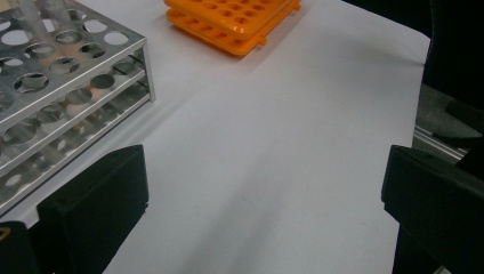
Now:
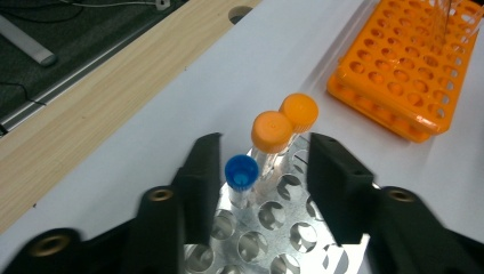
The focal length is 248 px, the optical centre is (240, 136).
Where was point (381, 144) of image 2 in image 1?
[212, 60]
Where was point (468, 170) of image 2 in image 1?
[288, 80]
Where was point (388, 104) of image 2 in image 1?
[202, 15]
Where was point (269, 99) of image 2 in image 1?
hidden
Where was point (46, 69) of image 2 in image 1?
out of view
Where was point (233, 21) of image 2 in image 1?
out of view
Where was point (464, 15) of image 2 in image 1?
out of view
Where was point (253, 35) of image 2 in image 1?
out of view
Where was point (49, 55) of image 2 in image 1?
out of view
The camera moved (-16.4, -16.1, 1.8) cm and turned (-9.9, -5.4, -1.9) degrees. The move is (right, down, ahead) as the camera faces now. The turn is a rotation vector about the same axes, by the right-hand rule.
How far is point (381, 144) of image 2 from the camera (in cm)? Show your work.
Match in image 1: (212, 60)
Lens distortion: small
Corrected for the turn = (212, 60) rotated by (9.9, 5.4, 1.9) degrees = (238, 10)
Parallax in x = 238 - 381 = -143 px
Pixels from centre = 238 - 240 = -2 px
Depth = (focal length * move right - pixels from centre * move ahead) / parallax = (248 * (-16.4) - (-2) * 1.8) / (-143) = (-4067.2 - (-3.6)) / (-143) = -4063.6 / (-143) = 28.4 cm
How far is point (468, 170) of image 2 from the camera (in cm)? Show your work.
Match in image 1: (288, 80)
Lens distortion: small
Corrected for the turn = (288, 80) rotated by (9.9, 5.4, 1.9) degrees = (319, 33)
Parallax in x = 319 - 468 = -149 px
Pixels from centre = 319 - 240 = 79 px
Depth = (focal length * move right - pixels from centre * move ahead) / parallax = (248 * (-16.4) - 79 * 1.8) / (-149) = (-4067.2 - 142.2) / (-149) = -4209.4 / (-149) = 28.3 cm
